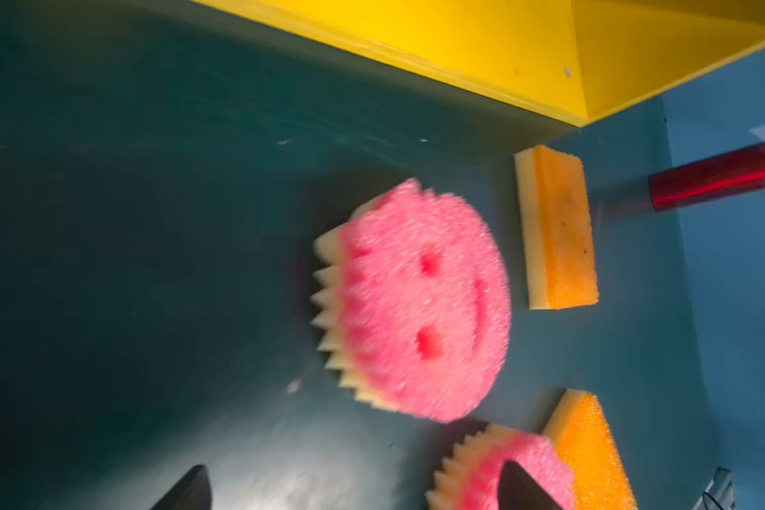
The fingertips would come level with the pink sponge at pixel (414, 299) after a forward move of 67 millimeters.
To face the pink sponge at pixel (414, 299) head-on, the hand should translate 28 millimeters right and 14 millimeters up.
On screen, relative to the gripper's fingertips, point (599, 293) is higher.
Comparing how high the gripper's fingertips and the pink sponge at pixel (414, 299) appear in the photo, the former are lower.
